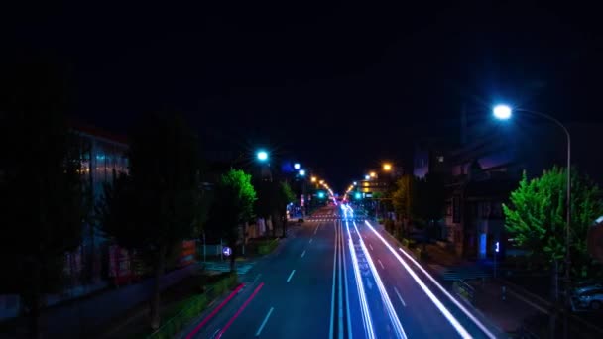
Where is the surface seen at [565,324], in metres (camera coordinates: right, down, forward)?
(8.55, 5.02, 15.30)

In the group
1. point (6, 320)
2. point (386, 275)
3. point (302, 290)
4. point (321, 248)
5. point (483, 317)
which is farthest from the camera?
point (321, 248)

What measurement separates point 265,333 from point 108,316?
6.99 metres

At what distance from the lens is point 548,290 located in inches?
1087

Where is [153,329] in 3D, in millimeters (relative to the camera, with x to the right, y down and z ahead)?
(-5621, 6072, 17922)

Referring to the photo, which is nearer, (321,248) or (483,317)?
(483,317)

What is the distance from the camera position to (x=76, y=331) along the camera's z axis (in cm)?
1798

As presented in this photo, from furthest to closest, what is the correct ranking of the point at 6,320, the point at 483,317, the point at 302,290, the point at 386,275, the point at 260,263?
1. the point at 260,263
2. the point at 386,275
3. the point at 302,290
4. the point at 483,317
5. the point at 6,320

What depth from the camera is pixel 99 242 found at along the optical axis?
23.9m

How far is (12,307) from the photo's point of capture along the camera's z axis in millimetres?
17297

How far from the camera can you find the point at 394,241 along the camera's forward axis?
195 ft

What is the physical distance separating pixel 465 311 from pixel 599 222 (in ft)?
56.2

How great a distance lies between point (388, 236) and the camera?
66.8 m

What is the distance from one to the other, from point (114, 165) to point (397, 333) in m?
16.7

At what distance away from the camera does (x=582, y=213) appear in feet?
61.5

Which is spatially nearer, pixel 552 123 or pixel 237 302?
pixel 237 302

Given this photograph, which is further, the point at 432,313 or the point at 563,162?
the point at 563,162

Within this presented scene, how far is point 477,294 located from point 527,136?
1909 cm

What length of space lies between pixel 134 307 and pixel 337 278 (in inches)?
598

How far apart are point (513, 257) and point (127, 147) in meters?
31.3

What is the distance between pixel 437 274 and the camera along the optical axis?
35.1m

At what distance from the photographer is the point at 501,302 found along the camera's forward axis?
2505cm

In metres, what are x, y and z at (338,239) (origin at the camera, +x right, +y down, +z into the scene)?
(4.84, 9.10, 61.50)
